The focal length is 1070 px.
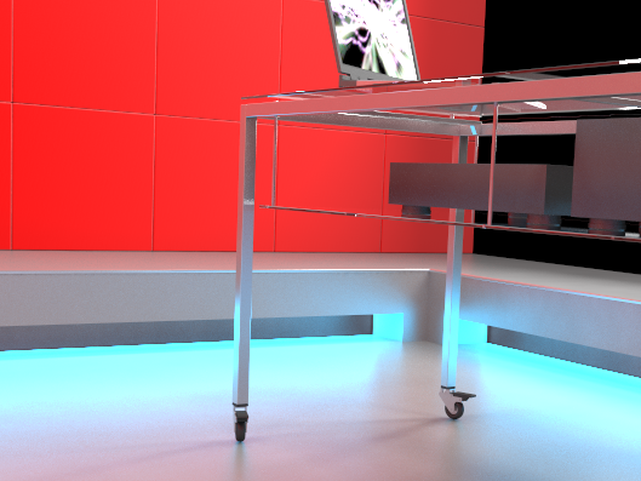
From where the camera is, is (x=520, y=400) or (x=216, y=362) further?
(x=216, y=362)

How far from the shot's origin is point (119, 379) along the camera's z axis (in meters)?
2.83

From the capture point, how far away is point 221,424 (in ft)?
7.67

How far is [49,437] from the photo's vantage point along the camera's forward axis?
218 centimetres

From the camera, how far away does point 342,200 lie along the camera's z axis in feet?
14.6

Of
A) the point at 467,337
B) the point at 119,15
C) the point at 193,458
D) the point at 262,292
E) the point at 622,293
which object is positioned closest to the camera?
the point at 193,458

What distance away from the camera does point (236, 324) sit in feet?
7.19

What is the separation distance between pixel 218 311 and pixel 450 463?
1.43 meters

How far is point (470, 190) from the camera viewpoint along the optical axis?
177 cm

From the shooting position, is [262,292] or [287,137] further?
[287,137]

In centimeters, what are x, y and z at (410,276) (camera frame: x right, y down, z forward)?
(31, 12, 368)

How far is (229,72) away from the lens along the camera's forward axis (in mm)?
4181

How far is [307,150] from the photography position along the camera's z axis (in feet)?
14.3

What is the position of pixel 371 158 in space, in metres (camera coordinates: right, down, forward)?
(0.21, -0.34, 4.51)

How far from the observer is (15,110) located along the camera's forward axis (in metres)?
3.81

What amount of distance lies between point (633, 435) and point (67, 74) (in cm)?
243

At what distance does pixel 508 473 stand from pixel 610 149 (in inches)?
29.6

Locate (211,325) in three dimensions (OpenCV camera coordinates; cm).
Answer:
(-35, 28, 355)

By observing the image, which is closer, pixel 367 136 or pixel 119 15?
pixel 119 15

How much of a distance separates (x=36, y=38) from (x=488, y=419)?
7.27ft

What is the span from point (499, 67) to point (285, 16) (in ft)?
3.25

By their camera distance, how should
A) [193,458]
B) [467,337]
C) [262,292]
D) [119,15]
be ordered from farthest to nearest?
[119,15]
[467,337]
[262,292]
[193,458]

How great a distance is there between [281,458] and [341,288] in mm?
1519
